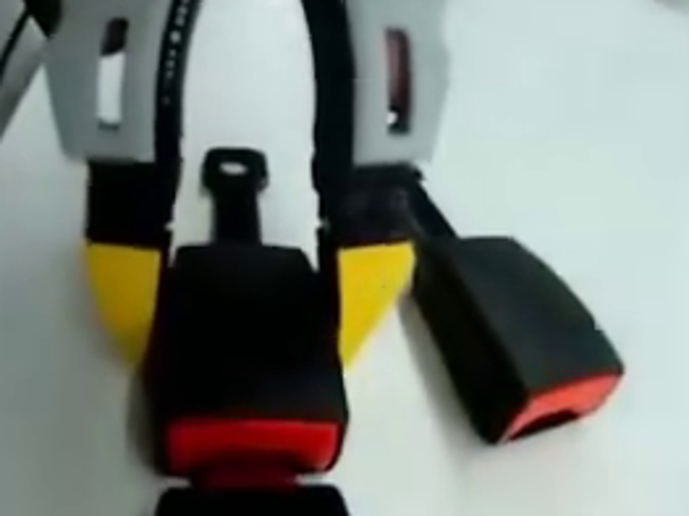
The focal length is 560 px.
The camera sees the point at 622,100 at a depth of 44 cm.
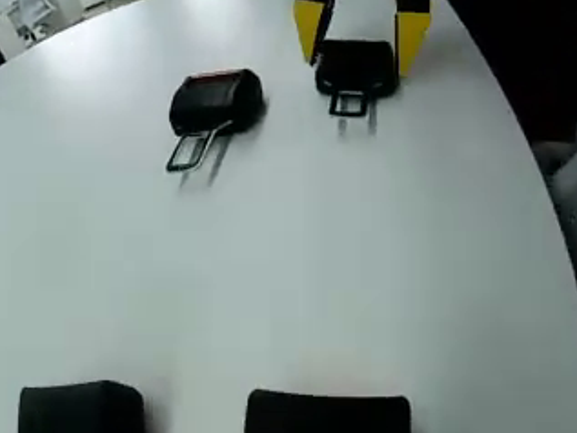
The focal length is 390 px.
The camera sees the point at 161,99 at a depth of 27 cm.
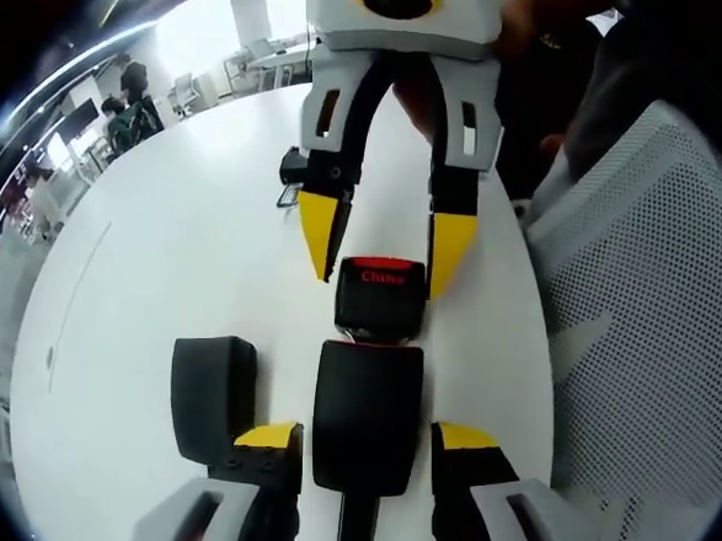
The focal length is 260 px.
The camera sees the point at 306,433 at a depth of 12 cm.
